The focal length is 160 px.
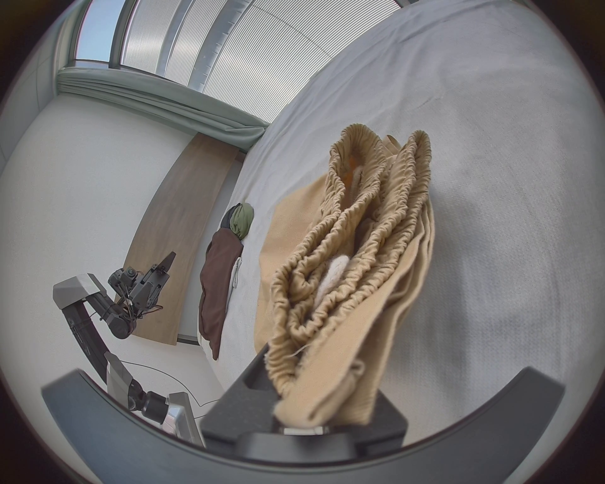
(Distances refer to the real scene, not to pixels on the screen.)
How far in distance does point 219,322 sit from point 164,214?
82.4cm

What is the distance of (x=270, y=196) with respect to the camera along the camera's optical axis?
0.406 m

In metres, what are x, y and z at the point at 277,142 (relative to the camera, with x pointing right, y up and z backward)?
(-0.094, 0.387, -0.571)

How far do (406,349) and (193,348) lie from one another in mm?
1067

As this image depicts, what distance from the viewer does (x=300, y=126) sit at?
1.419ft

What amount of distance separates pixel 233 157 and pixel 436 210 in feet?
4.773

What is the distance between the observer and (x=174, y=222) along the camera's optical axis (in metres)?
0.835

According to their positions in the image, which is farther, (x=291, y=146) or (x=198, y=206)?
(x=198, y=206)

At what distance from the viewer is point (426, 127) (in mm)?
120

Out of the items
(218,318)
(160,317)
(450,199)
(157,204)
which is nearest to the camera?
(450,199)

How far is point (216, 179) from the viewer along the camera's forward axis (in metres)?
1.078

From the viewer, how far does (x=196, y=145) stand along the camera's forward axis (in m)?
1.023

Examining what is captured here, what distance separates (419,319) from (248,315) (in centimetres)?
29.7

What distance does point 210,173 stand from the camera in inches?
41.92

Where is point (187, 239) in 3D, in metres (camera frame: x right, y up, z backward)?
(-0.689, 0.020, -0.860)

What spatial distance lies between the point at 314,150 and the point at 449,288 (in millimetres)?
313

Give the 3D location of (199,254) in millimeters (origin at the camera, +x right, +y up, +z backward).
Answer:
(-624, -72, -894)

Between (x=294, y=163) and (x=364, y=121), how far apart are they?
0.194 metres

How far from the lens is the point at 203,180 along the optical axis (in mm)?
1015

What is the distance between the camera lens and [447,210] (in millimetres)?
97

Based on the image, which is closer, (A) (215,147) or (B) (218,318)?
(B) (218,318)

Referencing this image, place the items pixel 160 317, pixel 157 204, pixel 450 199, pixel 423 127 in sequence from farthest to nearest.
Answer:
pixel 157 204
pixel 160 317
pixel 423 127
pixel 450 199
